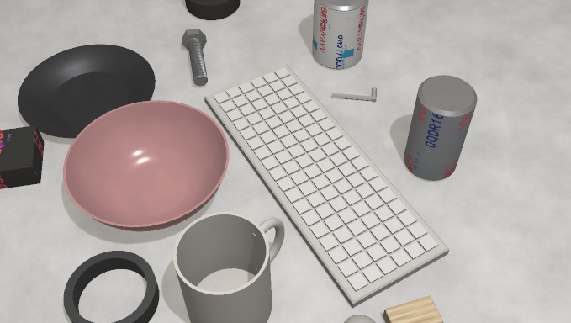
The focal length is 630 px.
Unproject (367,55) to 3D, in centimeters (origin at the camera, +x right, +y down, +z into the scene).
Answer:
(12.0, -15.6, 92.2)

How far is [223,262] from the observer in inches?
26.77

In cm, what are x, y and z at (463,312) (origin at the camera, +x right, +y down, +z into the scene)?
(18.9, 16.0, 66.1)

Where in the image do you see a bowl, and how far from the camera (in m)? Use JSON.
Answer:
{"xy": [146, 165], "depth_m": 0.787}

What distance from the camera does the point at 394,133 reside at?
0.824 metres

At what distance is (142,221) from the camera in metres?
0.730

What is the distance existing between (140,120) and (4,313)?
26.9 centimetres

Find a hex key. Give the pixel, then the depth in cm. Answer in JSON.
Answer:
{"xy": [357, 97], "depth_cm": 85.9}

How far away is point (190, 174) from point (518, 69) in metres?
0.495

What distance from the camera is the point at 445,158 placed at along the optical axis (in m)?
0.736

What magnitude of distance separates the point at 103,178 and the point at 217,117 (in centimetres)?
17.0

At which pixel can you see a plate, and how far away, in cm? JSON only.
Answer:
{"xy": [83, 87], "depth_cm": 87.6}

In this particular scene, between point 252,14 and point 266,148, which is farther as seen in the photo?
point 252,14

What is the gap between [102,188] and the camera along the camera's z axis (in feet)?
2.464

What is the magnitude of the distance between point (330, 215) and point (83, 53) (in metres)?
0.443

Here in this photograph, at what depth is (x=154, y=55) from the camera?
92.6cm

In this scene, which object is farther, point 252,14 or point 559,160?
point 252,14

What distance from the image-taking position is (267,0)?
1.009 m

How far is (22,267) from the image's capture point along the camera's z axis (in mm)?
700
